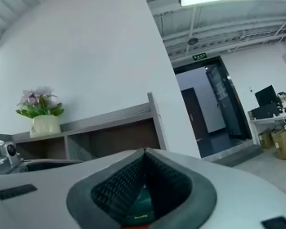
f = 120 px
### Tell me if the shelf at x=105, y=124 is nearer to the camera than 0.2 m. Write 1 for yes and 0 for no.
0

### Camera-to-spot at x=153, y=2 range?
1.314 m.

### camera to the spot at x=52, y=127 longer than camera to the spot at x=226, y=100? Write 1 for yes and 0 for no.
0

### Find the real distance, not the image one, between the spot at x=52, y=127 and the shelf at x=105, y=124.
0.264 m.

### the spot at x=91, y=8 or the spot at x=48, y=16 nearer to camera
The spot at x=91, y=8.

